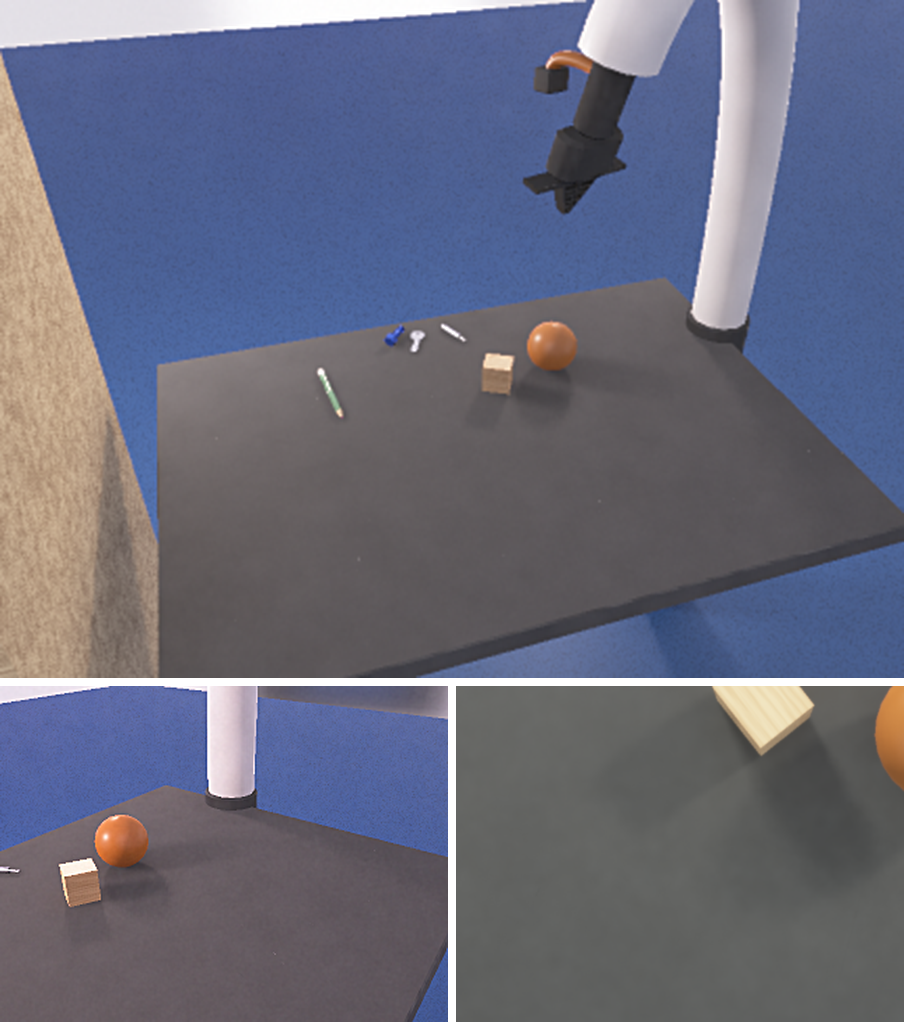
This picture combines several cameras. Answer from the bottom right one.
Q1. how far away is the block at [762, 699] from the camera in this shot
A1. about 36.5 cm

Q2. Report the point-to-point distance between the surface at [864, 865] and the block at [762, 699].
A2. about 10.0 cm

Q3. Kindly provide the distance between the surface at [826, 820] and the surface at [739, 911].
A3. about 6.4 cm

Q4. Depth reading at the surface at [864, 865]?
A4. about 40.1 cm

Q5. Find the real distance, not the image one, between the surface at [584, 692] and the surface at [876, 834].
A5. about 16.5 cm

Q6. How far away from the viewer does the surface at [739, 911] sit?
A6. about 40.8 cm

